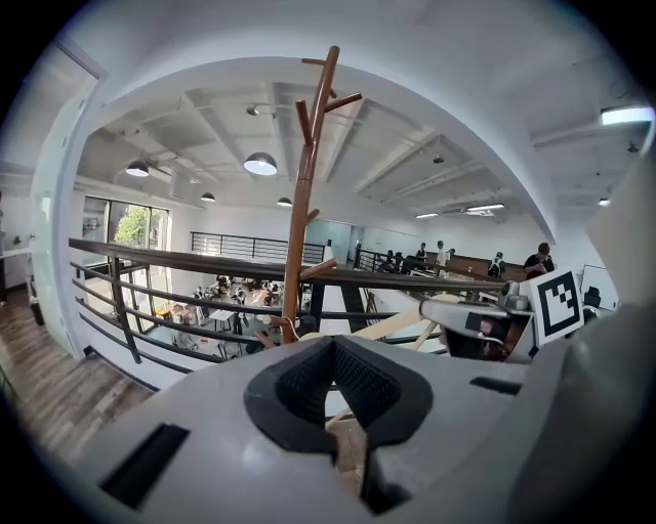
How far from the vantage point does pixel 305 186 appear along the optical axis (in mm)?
294

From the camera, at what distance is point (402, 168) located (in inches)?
157.45

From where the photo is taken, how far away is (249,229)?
573.0cm

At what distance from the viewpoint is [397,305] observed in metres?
4.001

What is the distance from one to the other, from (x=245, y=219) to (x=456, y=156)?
280.88 inches

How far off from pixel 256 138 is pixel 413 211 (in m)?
6.617

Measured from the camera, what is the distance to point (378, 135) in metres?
3.025

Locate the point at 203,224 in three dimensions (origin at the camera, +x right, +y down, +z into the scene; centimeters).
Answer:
(-523.5, -148.0, 531.7)

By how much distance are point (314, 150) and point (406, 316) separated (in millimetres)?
350

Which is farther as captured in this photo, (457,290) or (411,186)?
(411,186)

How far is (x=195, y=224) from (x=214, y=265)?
23.073 feet

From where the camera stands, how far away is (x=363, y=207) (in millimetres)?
6145

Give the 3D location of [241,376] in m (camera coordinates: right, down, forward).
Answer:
(-0.042, 0.056, 0.058)

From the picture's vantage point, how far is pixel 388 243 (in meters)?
6.472

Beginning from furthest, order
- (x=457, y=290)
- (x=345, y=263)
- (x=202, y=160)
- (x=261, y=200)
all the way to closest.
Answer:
1. (x=345, y=263)
2. (x=261, y=200)
3. (x=202, y=160)
4. (x=457, y=290)

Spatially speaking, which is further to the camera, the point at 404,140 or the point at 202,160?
the point at 202,160

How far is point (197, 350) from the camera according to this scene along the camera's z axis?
3038 millimetres

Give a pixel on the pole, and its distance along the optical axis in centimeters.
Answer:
(299, 235), 30.8 centimeters
